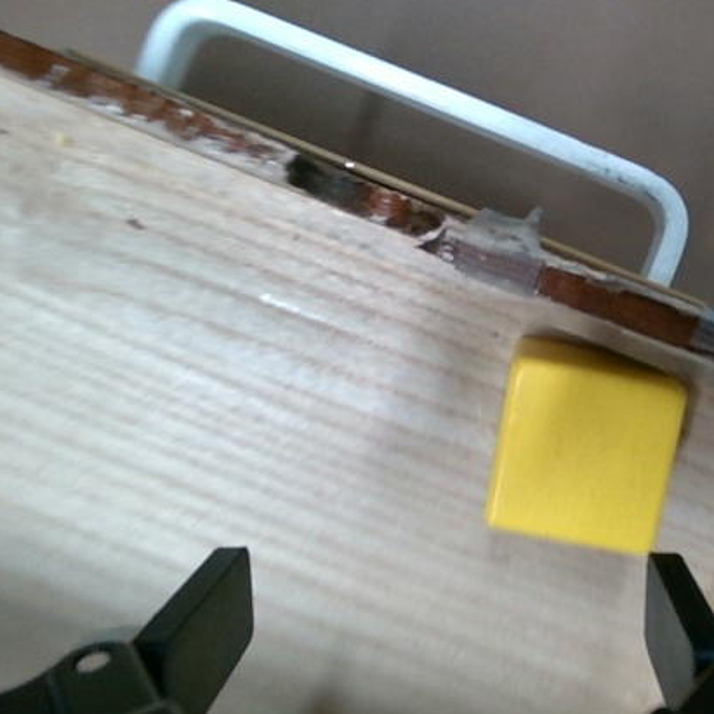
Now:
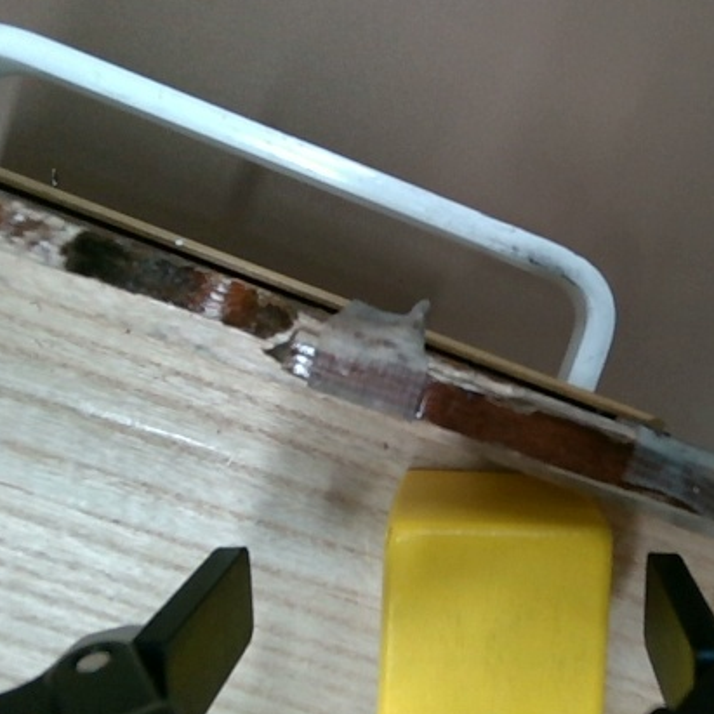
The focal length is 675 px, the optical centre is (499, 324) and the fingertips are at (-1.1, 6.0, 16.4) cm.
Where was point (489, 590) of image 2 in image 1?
[585, 422]
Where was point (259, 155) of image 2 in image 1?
[391, 90]
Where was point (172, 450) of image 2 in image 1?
[330, 333]
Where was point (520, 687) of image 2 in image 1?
[598, 496]
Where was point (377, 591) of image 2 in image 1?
[488, 449]
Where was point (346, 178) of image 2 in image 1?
[470, 111]
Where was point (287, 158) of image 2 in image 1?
[416, 94]
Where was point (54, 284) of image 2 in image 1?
[259, 196]
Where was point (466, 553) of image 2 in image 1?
[568, 394]
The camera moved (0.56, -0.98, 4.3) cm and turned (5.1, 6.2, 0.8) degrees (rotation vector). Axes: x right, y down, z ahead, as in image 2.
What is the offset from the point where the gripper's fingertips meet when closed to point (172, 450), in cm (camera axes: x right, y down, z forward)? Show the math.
Match in image 1: (330, 333)
Lens distortion: small
Corrected for the turn = (330, 333) rotated by (-5.1, -6.2, -0.8) degrees = (249, 398)
Parallax in x = 249 - 172 = 77 px
Pixels from centre = 249 - 499 = -250 px
Depth = (focal length · move right - pixels from centre · move ahead) / parallax = (675 · 0.56 - (-250) · 4.3) / 77 = (378 - (-1075)) / 77 = 1453 / 77 = 18.9 cm
Right of the camera = (x - centre x) · depth / focal length = (172 - 499) · 18.9 / 675 = -9.2 cm
Down from the camera = (y - centre y) · depth / focal length = (450 - 324) · 18.9 / 675 = 3.5 cm
From the fingertips = (right, down, depth) - fingertips = (-9.2, 3.5, 18.9) - (-1.1, 6.0, 16.4) = (-8.1, -2.5, 2.5) cm
Would the fingertips close on that exact spot? no
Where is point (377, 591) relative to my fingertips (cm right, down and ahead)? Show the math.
Match in image 1: (488, 449)
Lens distortion: small
Corrected for the turn = (488, 449) rotated by (-5.1, -6.2, -0.8) degrees = (416, 514)
Parallax in y = 514 - 591 = -77 px
Pixels from centre = 514 - 324 = 190 px
Depth = (focal length · move down - pixels from centre · move ahead) / parallax = (675 · (-0.98) - 190 · 4.3) / (-77) = (-661.5 - 817) / (-77) = -1478.5 / (-77) = 19.2 cm
Right of the camera = (x - centre x) · depth / focal length = (377 - 499) · 19.2 / 675 = -3.5 cm
Down from the camera = (y - centre y) · depth / focal length = (591 - 324) · 19.2 / 675 = 7.6 cm
From the fingertips = (right, down, depth) - fingertips = (-3.5, 7.6, 19.2) - (-1.1, 6.0, 16.4) = (-2.4, 1.6, 2.8) cm
Would the fingertips close on that exact spot? no
